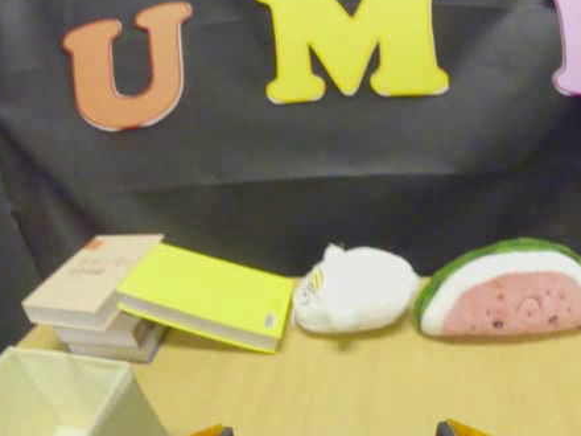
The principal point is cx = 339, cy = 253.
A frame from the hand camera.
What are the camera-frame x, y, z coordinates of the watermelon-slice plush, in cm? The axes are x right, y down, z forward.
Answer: 24.6, 5.4, 56.9
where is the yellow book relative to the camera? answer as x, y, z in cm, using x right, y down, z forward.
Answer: -20.0, 7.6, 63.9
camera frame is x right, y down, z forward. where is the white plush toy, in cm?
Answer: 2.7, 5.5, 61.2
